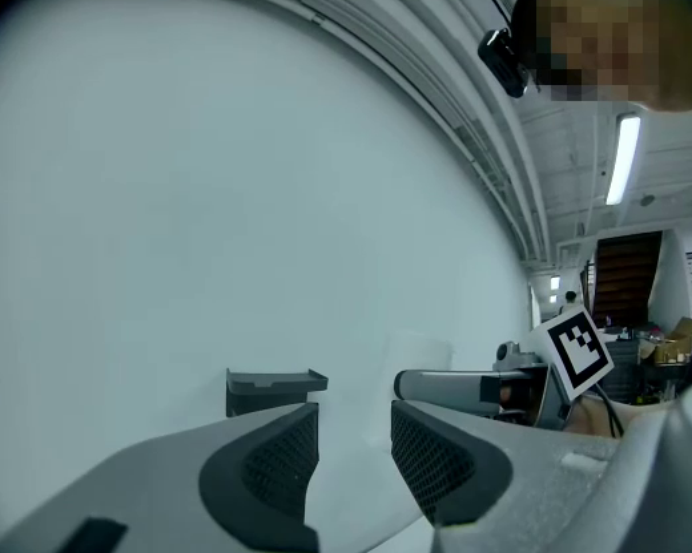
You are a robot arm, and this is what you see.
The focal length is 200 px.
Check whether the distance from the camera to point x=482, y=343 exceeds 2000 millimetres.

no

I want to know how far point x=328, y=467 is from the camera. [mm]

~389 millimetres

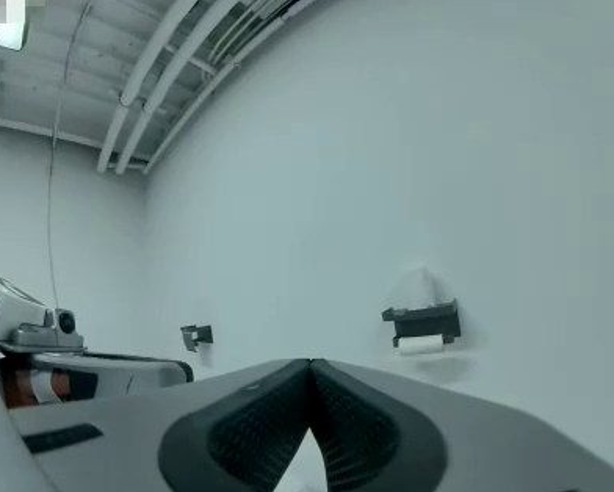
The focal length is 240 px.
Check whether the distance from the camera to point x=353, y=110 exceeds 370 millimetres.

yes

I want to know how far point x=530, y=329 is from the camera. [mm]

~425 millimetres

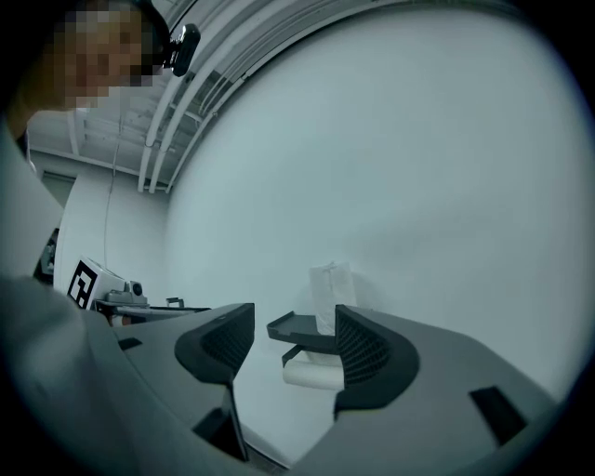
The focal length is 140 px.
Check whether the distance from the camera to point x=310, y=339 exceeds 240 millimetres.

no

I want to know how far point x=241, y=150 is from the camera. [mm]

~569 millimetres

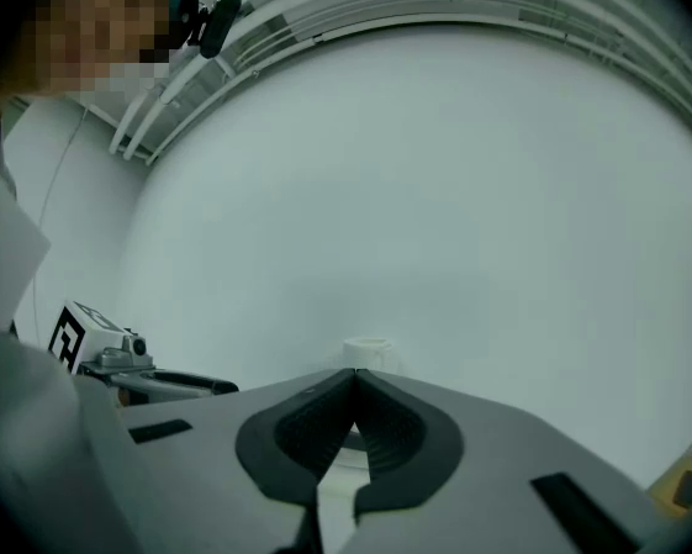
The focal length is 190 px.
Check whether the distance from the camera to point x=265, y=216 exceeds 200 millimetres.

yes

I want to know how far point x=269, y=222 is from the camera. [mm]

~391 millimetres

